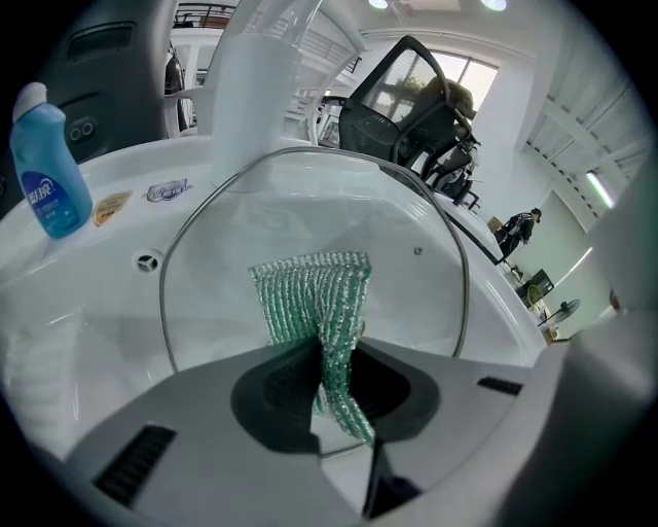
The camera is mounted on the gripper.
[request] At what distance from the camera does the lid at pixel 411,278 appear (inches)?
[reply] Maybe 8.5 in.
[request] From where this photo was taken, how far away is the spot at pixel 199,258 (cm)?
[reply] Close to 10.7 cm.
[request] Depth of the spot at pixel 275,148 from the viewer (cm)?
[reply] It's roughly 10.5 cm from the lens.
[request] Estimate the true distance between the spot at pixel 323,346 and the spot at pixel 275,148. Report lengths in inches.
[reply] Straight line: 5.9 in.
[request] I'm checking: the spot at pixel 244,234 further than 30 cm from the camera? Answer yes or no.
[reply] no
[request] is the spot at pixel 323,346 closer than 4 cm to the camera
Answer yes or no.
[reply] no
